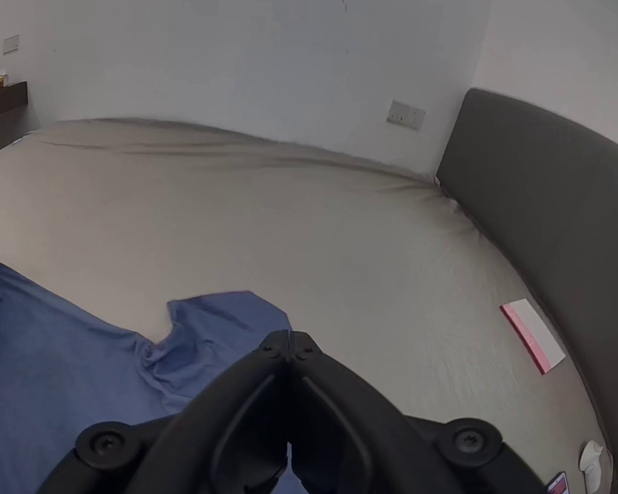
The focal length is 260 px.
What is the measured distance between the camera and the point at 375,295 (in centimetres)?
48.3

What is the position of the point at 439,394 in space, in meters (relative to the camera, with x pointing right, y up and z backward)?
(0.204, -0.231, -0.340)

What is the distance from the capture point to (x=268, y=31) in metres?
0.78

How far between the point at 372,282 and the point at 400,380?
0.21 m

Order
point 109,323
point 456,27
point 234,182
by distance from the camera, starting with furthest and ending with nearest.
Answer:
1. point 456,27
2. point 234,182
3. point 109,323

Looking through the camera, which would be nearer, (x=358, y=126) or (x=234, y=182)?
(x=234, y=182)

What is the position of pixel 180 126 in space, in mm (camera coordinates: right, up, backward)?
(-540, 505, -942)

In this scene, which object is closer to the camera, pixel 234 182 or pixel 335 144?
pixel 234 182

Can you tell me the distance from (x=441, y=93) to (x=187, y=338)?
4.304ft

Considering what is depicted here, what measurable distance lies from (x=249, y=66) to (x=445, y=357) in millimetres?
1123

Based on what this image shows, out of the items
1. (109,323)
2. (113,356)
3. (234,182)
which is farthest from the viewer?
(234,182)

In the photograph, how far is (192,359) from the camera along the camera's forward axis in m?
0.29

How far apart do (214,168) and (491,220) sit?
0.97m

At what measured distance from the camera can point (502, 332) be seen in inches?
18.62

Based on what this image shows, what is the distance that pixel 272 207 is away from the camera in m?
0.63

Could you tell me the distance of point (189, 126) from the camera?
96.1 cm

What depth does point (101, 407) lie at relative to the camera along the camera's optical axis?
0.20 m

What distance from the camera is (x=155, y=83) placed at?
0.84 metres

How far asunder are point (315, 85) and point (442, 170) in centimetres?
71.3

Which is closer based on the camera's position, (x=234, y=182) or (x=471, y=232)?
(x=234, y=182)

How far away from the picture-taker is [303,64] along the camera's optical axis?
882 mm

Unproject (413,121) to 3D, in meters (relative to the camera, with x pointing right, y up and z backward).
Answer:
(0.493, 0.565, -1.064)

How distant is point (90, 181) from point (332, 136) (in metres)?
0.95
